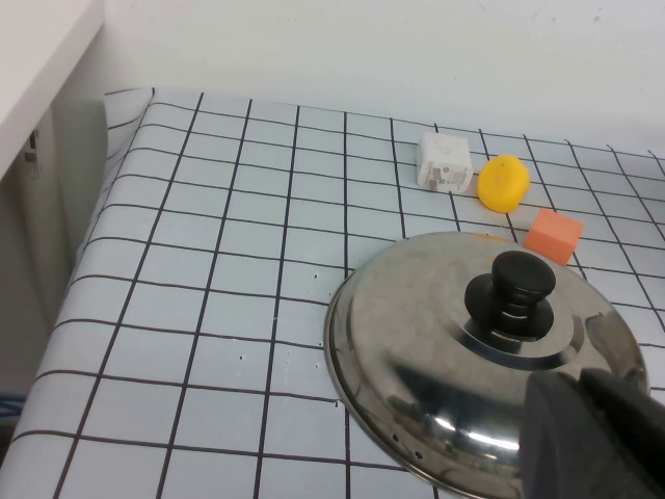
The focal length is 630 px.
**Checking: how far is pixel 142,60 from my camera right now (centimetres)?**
Roughly 63.7 centimeters from the viewpoint.

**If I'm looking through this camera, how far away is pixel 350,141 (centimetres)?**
61.3 centimeters or so.

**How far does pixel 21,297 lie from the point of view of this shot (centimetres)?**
Maybe 76.0 centimeters.

